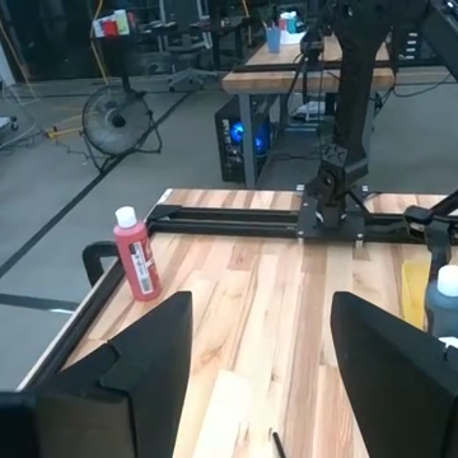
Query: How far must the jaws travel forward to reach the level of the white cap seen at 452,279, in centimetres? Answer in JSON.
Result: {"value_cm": 29.6}
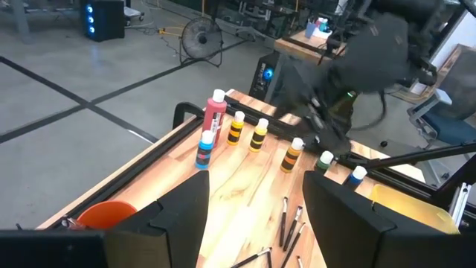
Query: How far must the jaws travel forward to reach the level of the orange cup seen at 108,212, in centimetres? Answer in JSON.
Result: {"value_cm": 19.2}
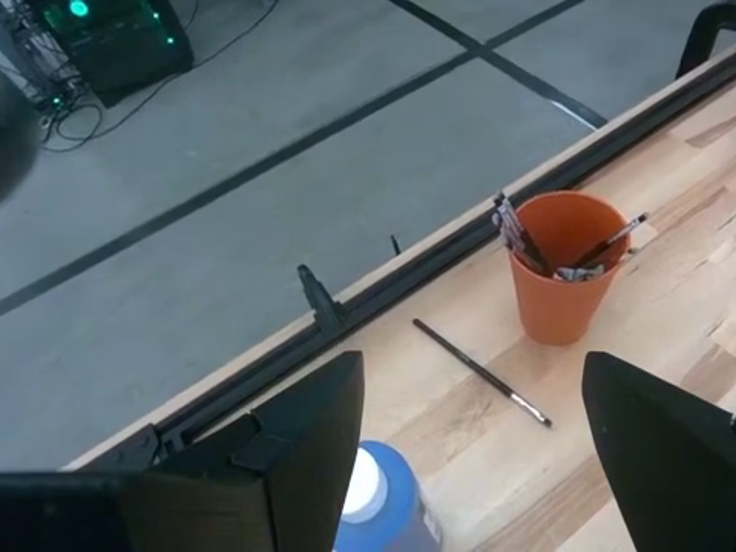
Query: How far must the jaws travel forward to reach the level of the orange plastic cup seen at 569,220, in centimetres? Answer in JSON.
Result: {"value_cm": 26.3}
